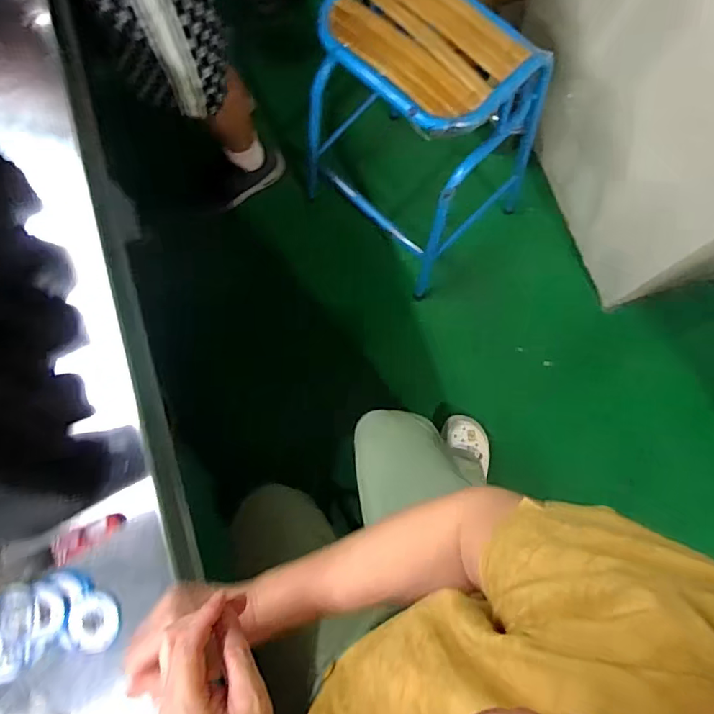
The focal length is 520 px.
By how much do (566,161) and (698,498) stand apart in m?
0.814

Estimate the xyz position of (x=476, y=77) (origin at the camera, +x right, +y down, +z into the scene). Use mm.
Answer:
(171, -402, 749)

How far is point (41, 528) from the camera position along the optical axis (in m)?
0.482

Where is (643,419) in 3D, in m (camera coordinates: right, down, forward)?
(0.673, 0.147, 1.226)

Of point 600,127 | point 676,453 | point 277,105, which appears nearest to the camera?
point 600,127

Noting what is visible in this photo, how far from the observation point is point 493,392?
1247mm

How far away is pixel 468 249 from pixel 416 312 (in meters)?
0.191

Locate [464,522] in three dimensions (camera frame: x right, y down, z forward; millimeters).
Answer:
(84, 129, 406)

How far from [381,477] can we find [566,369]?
0.710 m

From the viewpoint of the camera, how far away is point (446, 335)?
1.239 metres

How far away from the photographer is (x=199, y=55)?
762 mm

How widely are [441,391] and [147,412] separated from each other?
0.811m

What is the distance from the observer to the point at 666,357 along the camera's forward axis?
4.049 ft

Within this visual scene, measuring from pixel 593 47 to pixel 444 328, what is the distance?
63.0 centimetres

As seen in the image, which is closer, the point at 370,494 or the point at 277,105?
the point at 370,494

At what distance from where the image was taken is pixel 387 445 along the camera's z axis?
76.6 cm

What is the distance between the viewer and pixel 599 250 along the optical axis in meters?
1.205

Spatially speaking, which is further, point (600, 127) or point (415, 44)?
point (600, 127)

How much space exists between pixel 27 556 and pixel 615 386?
1.209 m

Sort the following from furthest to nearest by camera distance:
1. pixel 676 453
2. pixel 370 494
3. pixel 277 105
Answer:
1. pixel 277 105
2. pixel 676 453
3. pixel 370 494

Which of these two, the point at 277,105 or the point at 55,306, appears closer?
the point at 55,306

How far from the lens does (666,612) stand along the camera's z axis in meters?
0.187

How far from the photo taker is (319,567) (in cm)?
43.3
